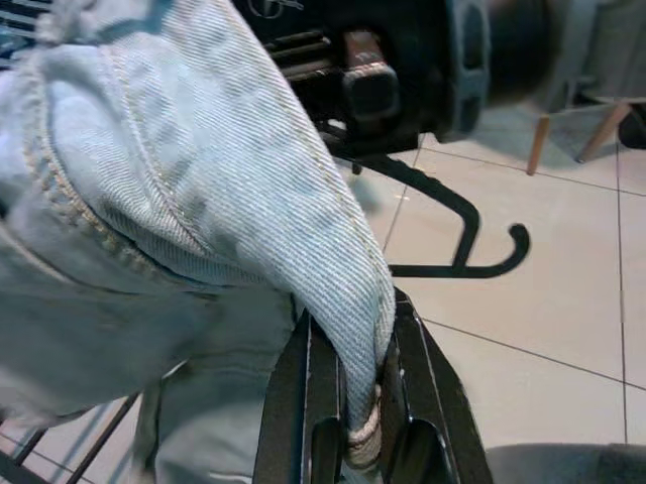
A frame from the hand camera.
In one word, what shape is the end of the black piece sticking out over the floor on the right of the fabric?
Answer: Hooked
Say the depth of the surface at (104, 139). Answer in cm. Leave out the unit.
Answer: 10.8
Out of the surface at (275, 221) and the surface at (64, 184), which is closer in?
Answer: surface at (275, 221)
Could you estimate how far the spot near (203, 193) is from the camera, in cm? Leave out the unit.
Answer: 8.8
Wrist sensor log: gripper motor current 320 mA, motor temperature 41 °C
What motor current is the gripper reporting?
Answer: 320 mA
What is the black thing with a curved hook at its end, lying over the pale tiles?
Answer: A clothes hanger
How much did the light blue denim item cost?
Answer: The photo can't tell me that.
